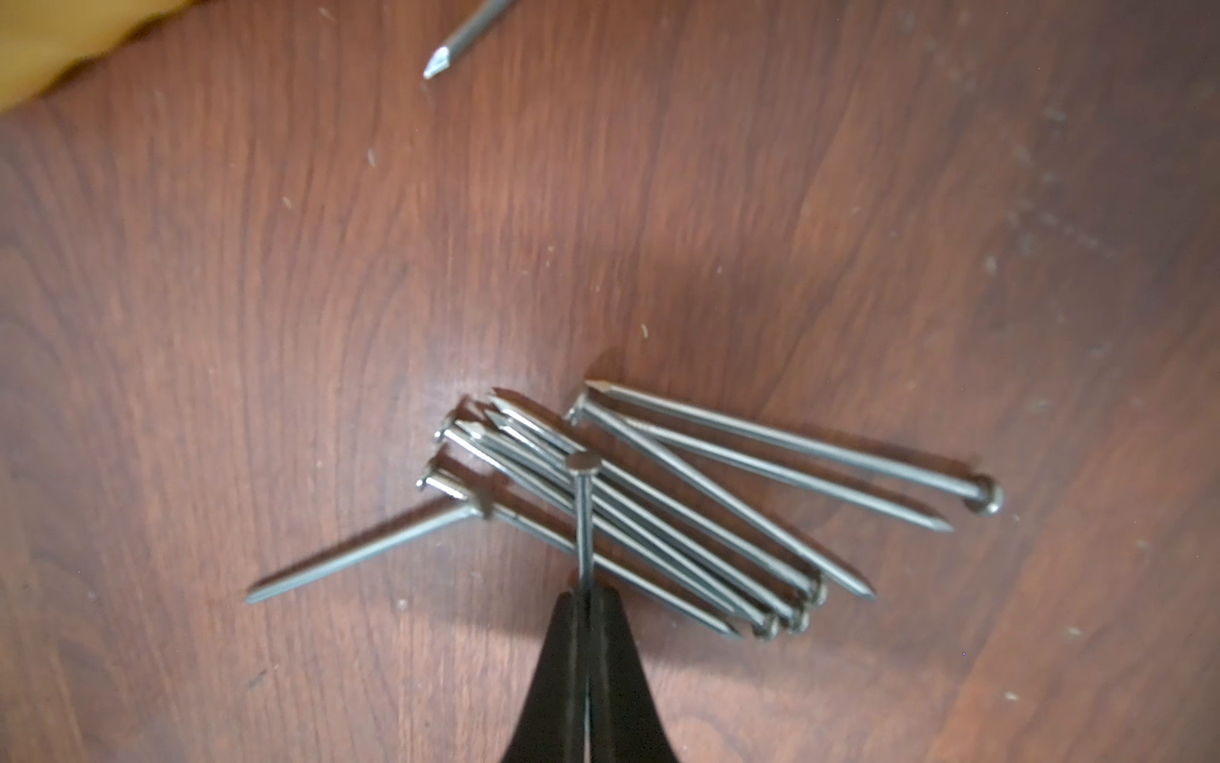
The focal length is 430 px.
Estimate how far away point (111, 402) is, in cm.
9.4
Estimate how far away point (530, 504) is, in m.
0.090
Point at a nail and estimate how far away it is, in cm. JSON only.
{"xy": [607, 419], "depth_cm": 8.2}
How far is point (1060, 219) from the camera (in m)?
0.069
